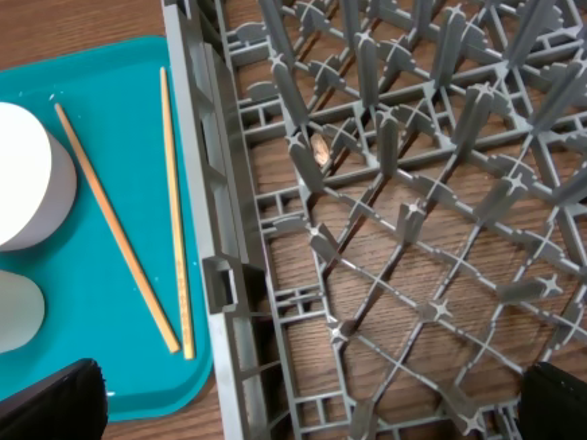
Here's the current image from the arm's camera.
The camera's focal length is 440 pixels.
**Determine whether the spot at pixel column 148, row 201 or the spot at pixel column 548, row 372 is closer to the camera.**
the spot at pixel column 548, row 372

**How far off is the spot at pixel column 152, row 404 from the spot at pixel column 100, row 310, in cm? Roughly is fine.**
9 cm

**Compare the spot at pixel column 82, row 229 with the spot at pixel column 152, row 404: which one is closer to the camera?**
the spot at pixel column 152, row 404

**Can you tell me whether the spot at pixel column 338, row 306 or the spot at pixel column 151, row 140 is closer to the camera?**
the spot at pixel column 338, row 306

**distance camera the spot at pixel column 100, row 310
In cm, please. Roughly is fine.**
34 cm

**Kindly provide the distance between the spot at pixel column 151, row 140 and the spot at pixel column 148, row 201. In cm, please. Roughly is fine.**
5 cm

